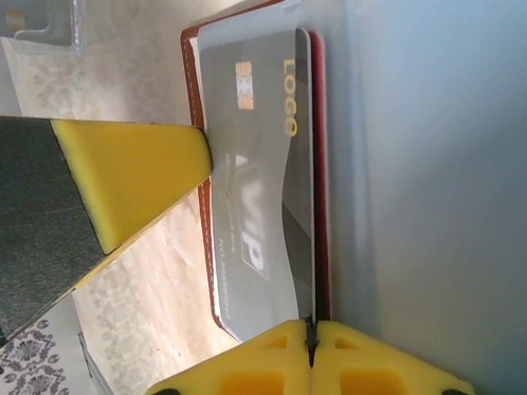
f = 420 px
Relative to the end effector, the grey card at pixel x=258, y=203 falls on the left.
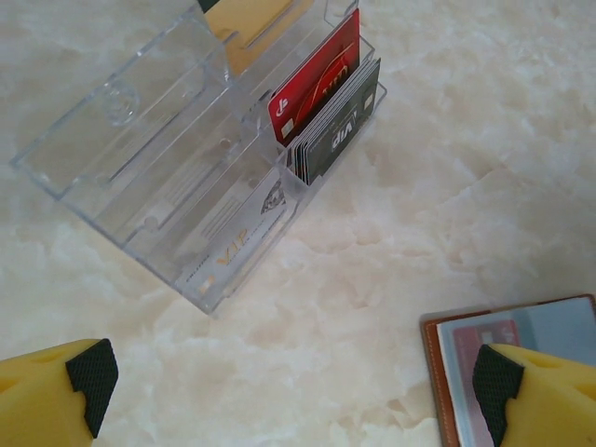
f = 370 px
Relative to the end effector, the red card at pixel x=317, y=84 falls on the right.
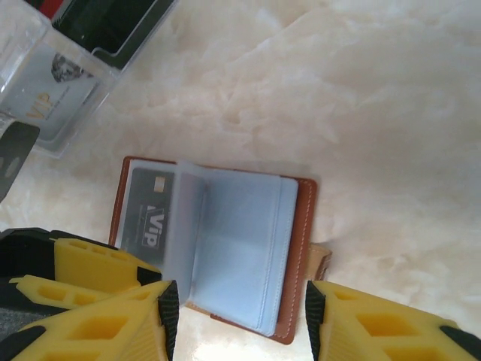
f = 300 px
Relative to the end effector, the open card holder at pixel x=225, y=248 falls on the left.
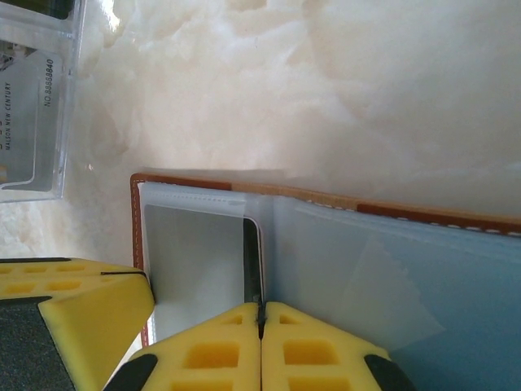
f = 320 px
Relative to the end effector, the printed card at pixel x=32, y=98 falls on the left.
